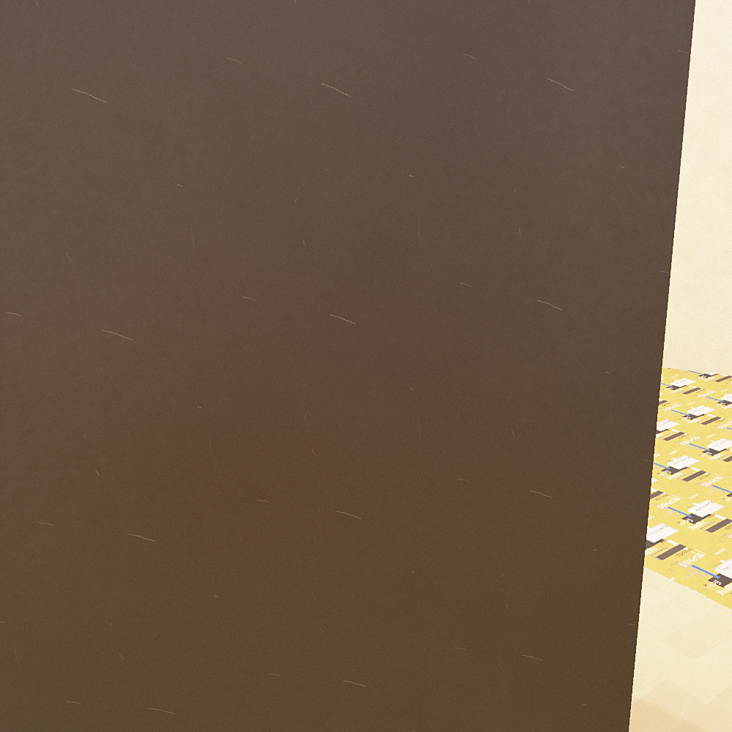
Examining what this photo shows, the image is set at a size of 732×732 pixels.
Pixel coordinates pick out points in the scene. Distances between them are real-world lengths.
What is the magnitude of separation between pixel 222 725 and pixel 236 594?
0.201 ft

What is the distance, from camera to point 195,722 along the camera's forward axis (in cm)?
34.6

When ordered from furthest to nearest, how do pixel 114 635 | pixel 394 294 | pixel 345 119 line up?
pixel 114 635 → pixel 394 294 → pixel 345 119

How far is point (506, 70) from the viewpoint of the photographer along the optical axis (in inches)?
11.39

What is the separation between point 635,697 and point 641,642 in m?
0.06

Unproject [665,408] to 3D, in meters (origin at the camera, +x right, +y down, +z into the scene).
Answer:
(0.974, 0.137, 2.782)

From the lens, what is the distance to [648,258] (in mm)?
320

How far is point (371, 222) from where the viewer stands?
0.973ft

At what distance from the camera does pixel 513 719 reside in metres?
0.38

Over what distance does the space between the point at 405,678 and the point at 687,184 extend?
2913 mm

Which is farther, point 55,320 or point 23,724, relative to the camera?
point 23,724

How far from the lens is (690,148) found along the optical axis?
2.91 m

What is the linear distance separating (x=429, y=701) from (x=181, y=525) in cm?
13.5

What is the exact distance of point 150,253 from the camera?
0.29 meters

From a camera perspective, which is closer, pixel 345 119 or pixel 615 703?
pixel 345 119

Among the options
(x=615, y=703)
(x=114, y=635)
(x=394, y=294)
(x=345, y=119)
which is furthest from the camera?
(x=615, y=703)

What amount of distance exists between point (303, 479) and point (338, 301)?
0.228 feet

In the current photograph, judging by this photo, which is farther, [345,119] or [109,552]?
[109,552]

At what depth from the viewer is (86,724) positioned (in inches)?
13.25

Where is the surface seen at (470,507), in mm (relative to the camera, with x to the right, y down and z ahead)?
(41, 56, 339)

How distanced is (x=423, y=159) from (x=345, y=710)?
0.741ft

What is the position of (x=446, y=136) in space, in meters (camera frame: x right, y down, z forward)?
(0.027, -0.078, 0.292)

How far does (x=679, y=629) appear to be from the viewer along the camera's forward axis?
607 mm
